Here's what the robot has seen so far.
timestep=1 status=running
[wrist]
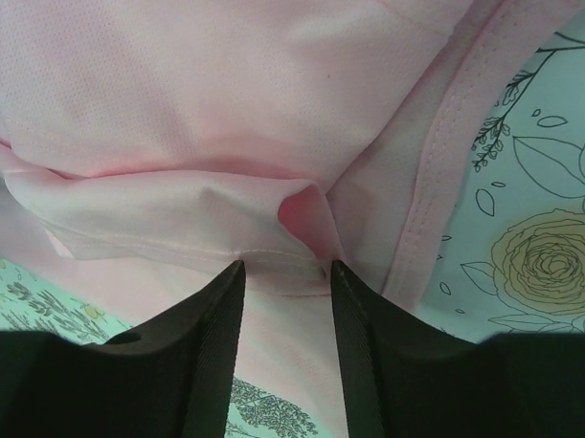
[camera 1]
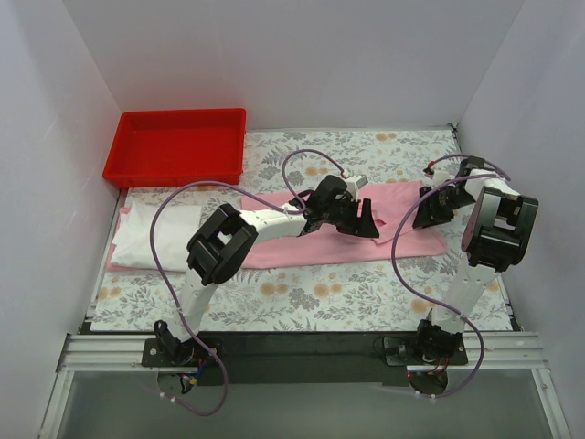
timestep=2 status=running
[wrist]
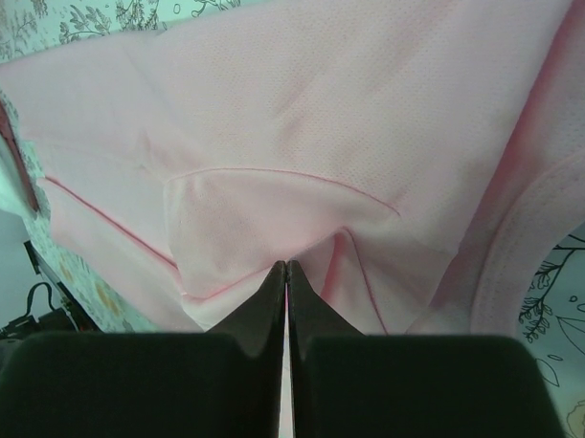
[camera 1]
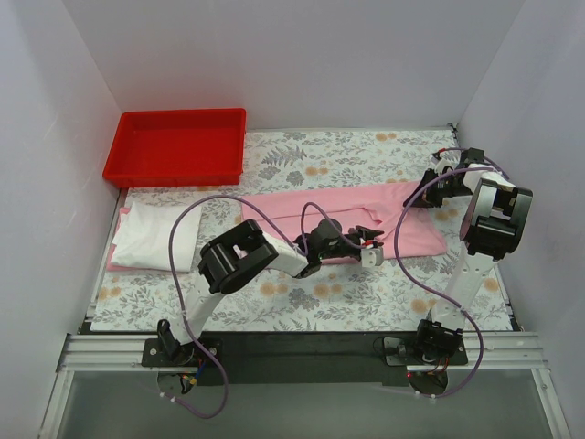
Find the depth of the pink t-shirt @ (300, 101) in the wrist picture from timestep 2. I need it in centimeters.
14.3
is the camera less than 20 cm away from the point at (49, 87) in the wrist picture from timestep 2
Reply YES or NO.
NO
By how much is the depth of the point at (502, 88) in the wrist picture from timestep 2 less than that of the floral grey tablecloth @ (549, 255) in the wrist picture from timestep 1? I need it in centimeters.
2.4
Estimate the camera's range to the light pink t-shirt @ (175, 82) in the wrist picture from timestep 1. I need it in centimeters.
13.3
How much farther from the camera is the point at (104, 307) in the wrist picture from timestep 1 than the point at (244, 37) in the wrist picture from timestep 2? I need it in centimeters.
9.3
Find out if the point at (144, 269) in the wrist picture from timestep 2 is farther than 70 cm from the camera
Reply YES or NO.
NO
